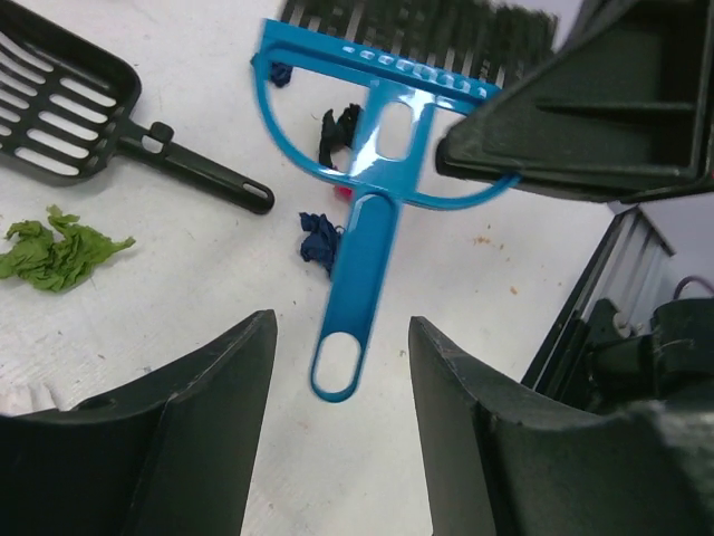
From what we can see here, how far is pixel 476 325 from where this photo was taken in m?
0.41

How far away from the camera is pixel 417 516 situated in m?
0.32

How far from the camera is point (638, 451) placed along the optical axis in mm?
36

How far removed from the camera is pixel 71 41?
28.5cm

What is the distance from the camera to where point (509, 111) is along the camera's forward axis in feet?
0.49

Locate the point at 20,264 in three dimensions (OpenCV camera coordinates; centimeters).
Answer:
(-18.2, -0.5, 23.6)

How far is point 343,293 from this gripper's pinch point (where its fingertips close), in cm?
1.0

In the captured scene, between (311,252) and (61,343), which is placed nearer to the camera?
(61,343)

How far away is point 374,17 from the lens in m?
0.15

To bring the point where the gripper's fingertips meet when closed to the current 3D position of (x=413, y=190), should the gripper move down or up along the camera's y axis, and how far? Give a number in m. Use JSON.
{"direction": "up", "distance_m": 0.046}

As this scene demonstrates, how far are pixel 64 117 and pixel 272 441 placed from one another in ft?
0.84

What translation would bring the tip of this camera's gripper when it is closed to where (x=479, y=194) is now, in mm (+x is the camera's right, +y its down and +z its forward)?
(51, -46, 12)

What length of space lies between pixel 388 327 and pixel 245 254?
129 mm

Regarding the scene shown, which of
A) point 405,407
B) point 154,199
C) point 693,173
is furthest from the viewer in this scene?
point 405,407

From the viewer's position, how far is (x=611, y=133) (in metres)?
0.15

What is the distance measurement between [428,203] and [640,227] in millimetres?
613

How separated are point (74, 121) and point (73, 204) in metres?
0.06

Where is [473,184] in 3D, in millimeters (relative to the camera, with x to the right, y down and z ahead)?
(129, -95, 474)

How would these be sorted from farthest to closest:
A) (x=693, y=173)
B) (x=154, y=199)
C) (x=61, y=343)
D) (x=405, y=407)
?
(x=405, y=407), (x=154, y=199), (x=61, y=343), (x=693, y=173)

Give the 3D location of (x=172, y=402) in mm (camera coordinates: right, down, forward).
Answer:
(-31, 22, 74)

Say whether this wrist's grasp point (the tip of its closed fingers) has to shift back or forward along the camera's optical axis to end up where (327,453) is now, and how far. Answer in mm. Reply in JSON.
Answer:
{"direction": "forward", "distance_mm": 152}

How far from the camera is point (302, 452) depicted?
293 millimetres

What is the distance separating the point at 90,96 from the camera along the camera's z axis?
304 millimetres

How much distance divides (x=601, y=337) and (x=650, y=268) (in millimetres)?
201

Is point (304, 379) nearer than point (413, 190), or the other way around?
point (413, 190)

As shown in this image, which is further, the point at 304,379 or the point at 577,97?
the point at 304,379

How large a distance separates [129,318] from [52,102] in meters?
0.16
